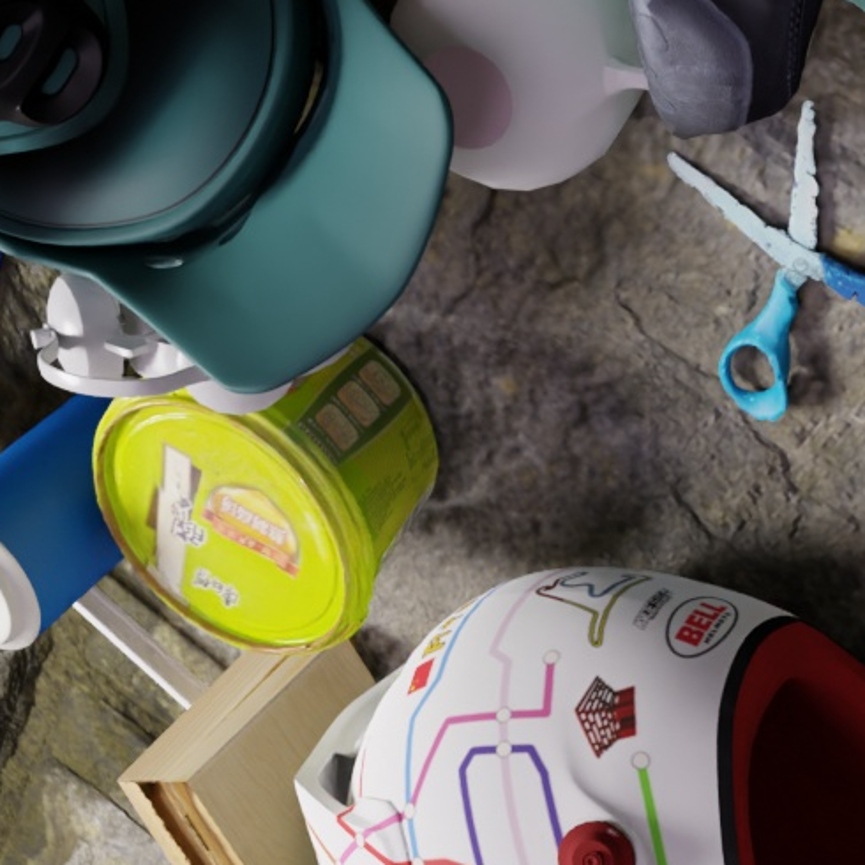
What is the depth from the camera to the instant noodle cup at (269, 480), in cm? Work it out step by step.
Edges: (91, 467), (439, 467)
True size across the line of sight: about 15.7 cm
Apparent size = 439 - 91 = 348 px
Focal length: about 1620 px
Distance from the camera = focal length * true size / apparent size = 1620 * 15.7 / 348 = 73.1 cm
